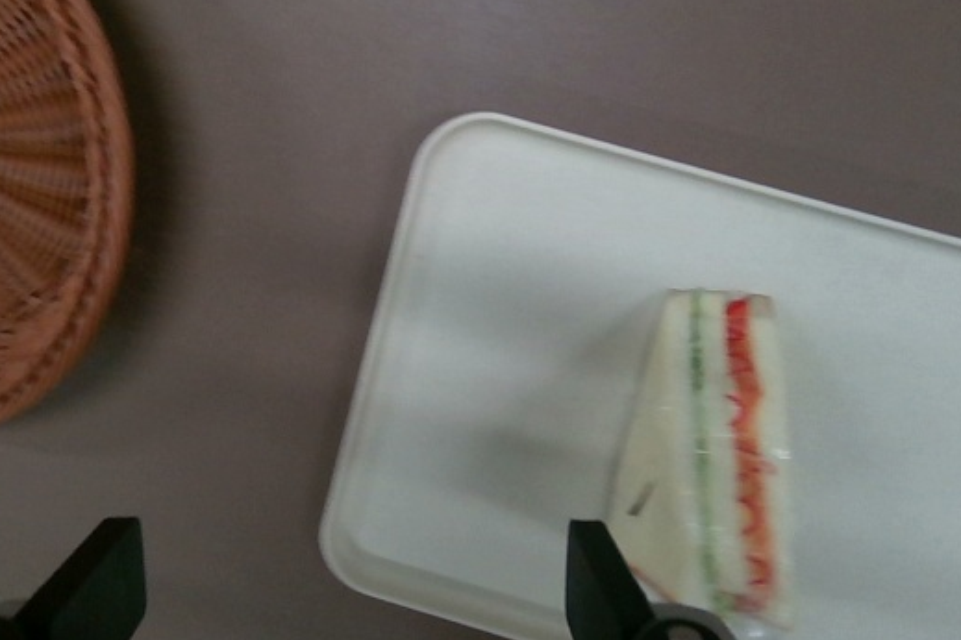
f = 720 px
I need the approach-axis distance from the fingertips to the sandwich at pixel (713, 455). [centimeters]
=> 12.9 cm in the pointing direction.
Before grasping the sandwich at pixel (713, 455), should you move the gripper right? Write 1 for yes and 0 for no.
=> 1
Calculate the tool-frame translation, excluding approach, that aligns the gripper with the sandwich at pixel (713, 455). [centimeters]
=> The gripper should go 13.7 cm right and 3.5 cm down.
